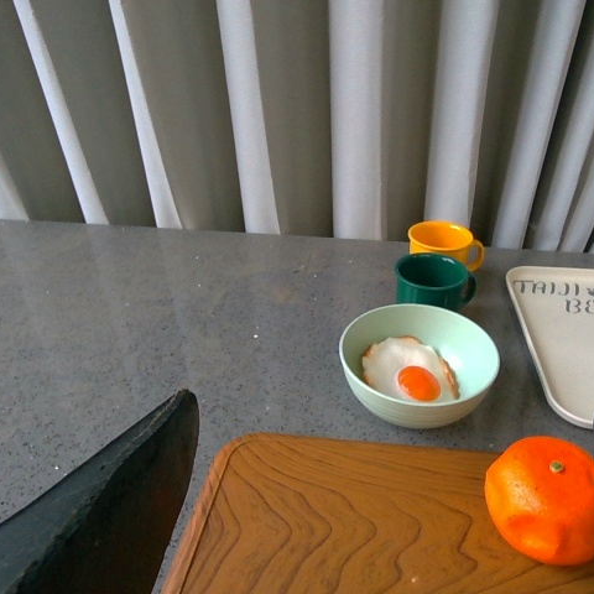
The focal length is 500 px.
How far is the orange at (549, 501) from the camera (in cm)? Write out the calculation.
Real size ≈ 7.1 cm
Edge pixels: (549, 437), (549, 563)
Size in the image = 563 − 437 = 126 px
Depth = focal length × real size / size in the image = 500 × 7.1 / 126 = 28.2 cm
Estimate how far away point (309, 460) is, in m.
0.358
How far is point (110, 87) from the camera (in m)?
0.642
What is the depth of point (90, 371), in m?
0.458
